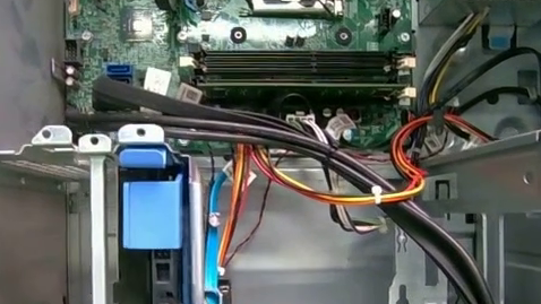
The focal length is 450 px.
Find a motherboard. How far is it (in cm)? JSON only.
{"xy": [282, 29], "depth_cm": 31.3}
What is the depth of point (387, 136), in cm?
31.8
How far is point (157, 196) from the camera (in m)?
0.172
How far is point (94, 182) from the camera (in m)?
0.175
